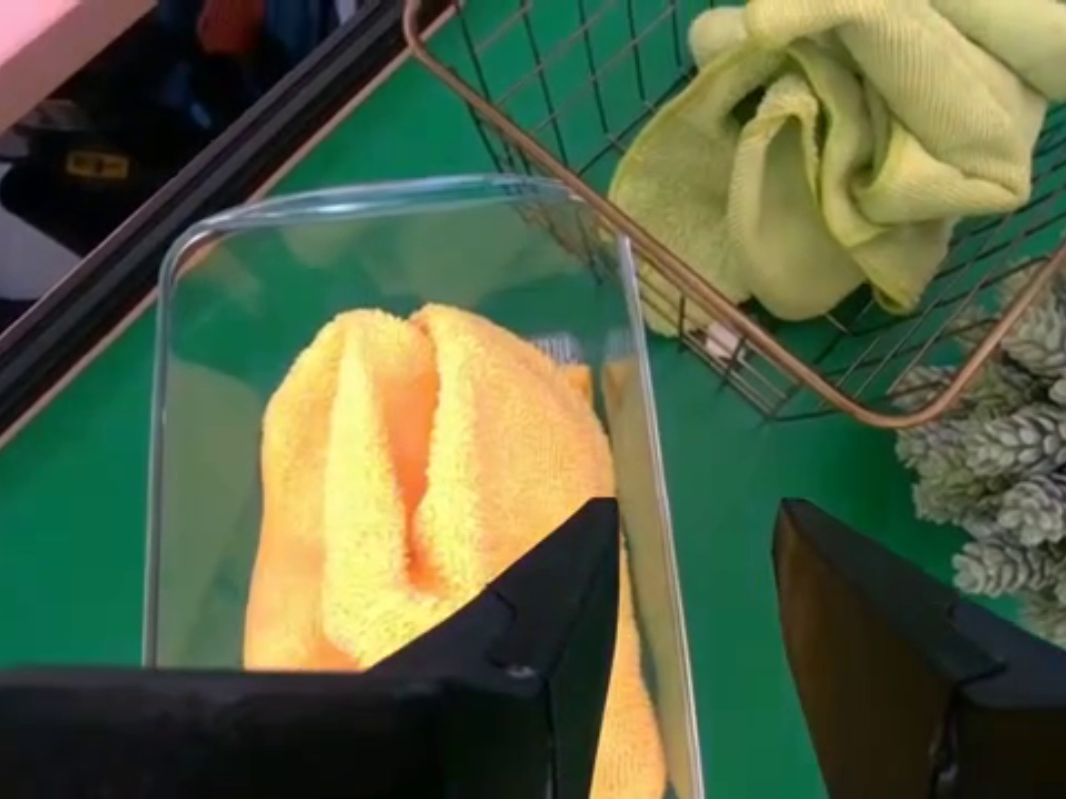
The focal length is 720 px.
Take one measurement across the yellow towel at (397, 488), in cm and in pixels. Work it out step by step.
True size ≈ 12.7 cm
Endpoints: (265, 488), (614, 488)
Size in pixels = 614 - 265 = 349 px
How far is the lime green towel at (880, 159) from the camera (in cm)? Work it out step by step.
True size ≈ 16.8 cm
Endpoints: (622, 159), (1029, 159)
Size in pixels = 1029 - 622 = 407 px
Depth = focal length × true size / size in pixels = 720 × 16.8 / 407 = 29.7 cm
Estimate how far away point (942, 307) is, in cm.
35.7
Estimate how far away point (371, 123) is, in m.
0.375
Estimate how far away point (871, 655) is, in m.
0.071
